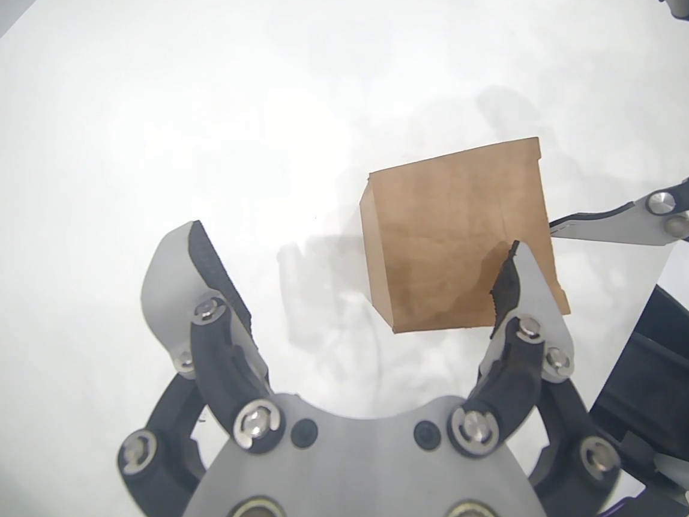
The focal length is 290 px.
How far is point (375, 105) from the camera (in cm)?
23.4
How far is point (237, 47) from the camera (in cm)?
22.5
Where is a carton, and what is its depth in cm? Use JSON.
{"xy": [455, 233], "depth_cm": 13.3}
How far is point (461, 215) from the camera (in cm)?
13.3
